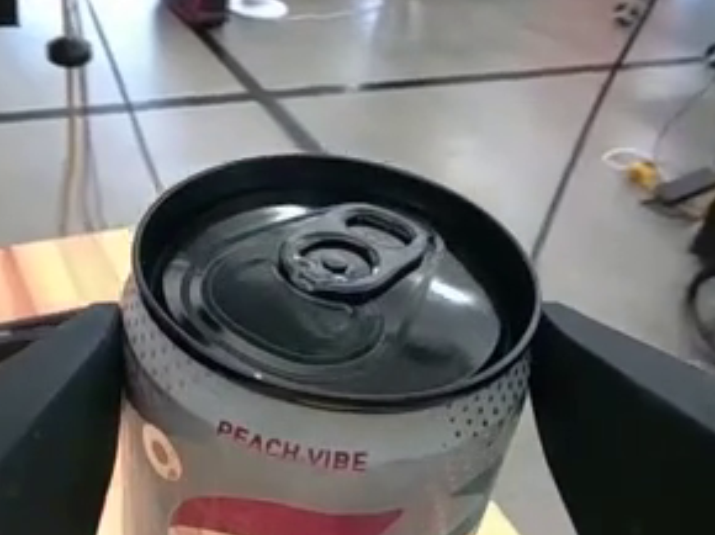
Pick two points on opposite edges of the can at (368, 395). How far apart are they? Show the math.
Real size ~ 4.9 cm
Edges: (126, 395), (523, 395)
Size in the image = 523 - 126 = 397 px
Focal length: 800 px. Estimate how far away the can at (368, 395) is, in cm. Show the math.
Depth = focal length * real size / size in the image = 800 * 4.9 / 397 = 9.9 cm
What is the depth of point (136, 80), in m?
2.92
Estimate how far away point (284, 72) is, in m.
3.13
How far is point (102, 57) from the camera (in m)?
3.03
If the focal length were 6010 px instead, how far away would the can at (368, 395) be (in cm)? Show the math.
Depth = focal length * real size / size in the image = 6010 * 4.9 / 397 = 74.2 cm
